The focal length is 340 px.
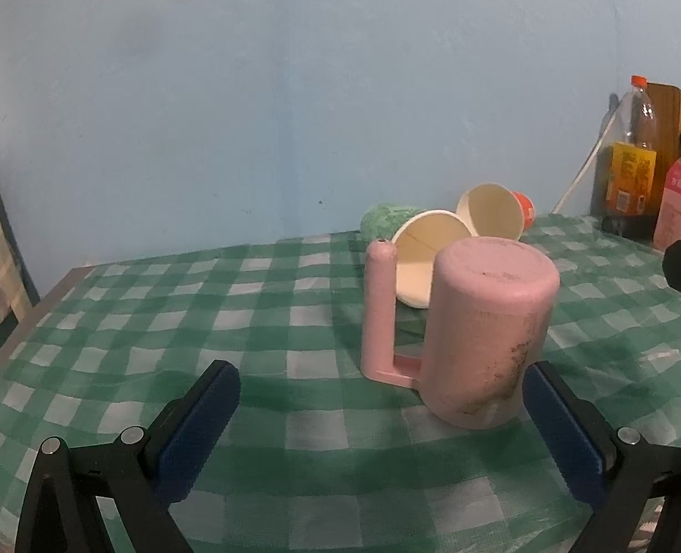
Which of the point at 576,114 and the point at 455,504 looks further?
the point at 576,114

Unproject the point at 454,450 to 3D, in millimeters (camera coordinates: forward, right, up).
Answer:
(163, 60, -97)

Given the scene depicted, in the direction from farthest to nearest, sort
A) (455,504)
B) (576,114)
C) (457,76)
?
1. (576,114)
2. (457,76)
3. (455,504)

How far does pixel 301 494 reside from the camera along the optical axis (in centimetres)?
14.8

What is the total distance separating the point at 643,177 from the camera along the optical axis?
1.196 feet

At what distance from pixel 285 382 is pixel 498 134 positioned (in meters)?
0.418

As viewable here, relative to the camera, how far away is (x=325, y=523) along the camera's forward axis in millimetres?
133

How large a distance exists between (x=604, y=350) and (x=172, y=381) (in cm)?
32.9

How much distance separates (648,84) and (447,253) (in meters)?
0.559

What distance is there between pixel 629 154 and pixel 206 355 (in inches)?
24.36

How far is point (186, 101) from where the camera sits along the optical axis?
1.151 ft

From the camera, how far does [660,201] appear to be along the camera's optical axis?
37.6 centimetres

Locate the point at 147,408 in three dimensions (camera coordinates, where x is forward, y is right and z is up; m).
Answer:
(0.195, -0.134, -0.090)

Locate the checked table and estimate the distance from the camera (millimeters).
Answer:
(158, 310), 307 millimeters

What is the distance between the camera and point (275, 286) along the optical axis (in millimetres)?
340

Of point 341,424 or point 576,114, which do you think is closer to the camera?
point 341,424

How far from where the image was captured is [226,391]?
0.099 metres

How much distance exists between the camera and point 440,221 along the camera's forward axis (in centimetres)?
27.5
